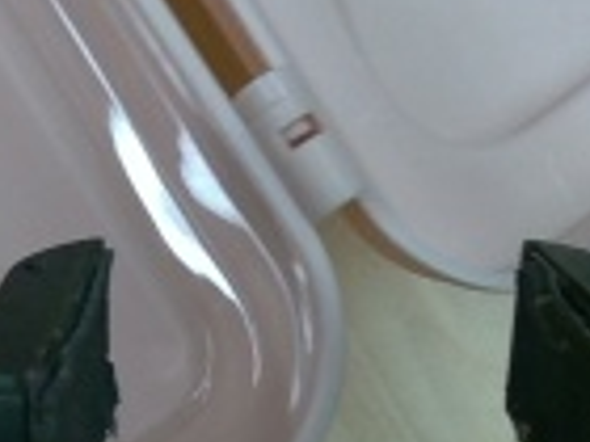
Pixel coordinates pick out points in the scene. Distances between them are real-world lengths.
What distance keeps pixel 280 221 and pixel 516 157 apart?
0.058 metres

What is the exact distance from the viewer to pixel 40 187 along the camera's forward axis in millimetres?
237

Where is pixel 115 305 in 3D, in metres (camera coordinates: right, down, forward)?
(-0.047, 0.022, 0.236)

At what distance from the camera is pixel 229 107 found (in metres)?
0.119

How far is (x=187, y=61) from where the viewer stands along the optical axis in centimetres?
12.0

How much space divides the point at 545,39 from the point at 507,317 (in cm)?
10.2

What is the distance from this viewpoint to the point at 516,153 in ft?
0.520

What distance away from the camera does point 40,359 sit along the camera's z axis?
0.073 metres

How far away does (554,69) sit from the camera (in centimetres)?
17.2

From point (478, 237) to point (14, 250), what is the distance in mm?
132

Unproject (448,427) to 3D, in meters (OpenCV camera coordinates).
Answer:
(0.041, 0.056, 0.247)

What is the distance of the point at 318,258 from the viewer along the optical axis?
4.64 inches

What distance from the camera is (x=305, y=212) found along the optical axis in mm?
119

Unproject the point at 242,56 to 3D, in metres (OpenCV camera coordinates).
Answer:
(-0.007, -0.022, 0.126)

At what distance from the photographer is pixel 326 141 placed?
0.118m
